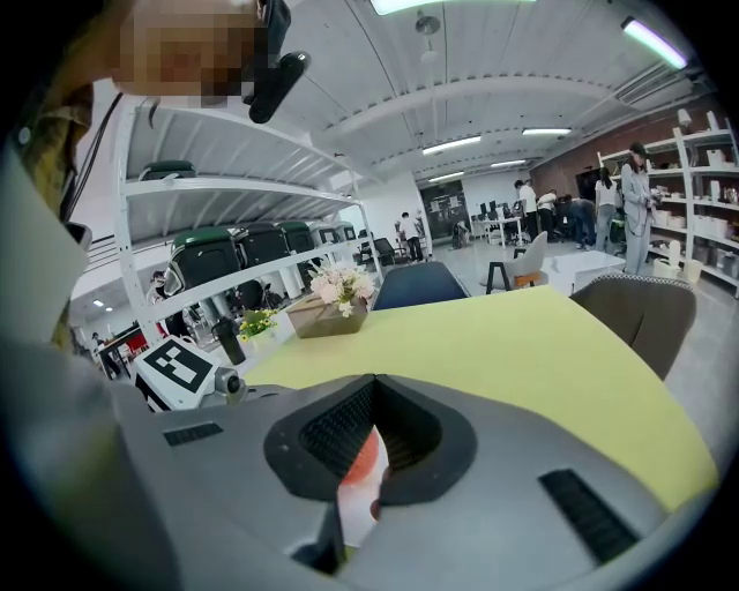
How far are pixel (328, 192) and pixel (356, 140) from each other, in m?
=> ~1.634 m
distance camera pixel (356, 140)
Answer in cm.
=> ~269.7 cm
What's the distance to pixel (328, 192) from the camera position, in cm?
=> ~214.7 cm
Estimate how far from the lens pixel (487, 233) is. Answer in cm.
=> ~490.6 cm
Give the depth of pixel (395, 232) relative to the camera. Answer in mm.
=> ~5188 mm
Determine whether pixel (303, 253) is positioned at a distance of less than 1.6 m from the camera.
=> yes
